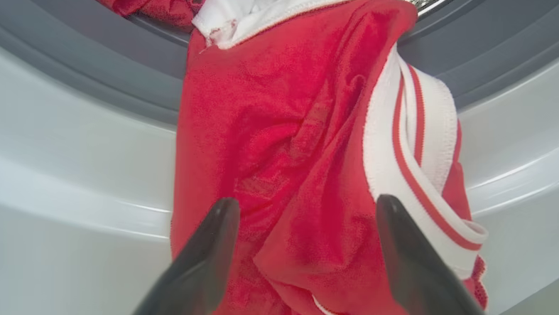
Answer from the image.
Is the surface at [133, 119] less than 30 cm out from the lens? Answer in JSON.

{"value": true}

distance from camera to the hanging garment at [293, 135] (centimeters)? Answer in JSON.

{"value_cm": 16.0}

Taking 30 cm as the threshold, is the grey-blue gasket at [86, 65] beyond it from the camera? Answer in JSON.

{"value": false}

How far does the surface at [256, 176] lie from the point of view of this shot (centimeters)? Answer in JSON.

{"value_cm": 16.7}

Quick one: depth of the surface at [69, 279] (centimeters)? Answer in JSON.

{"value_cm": 28.1}

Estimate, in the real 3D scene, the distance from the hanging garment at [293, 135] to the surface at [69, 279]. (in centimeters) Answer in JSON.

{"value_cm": 23.2}

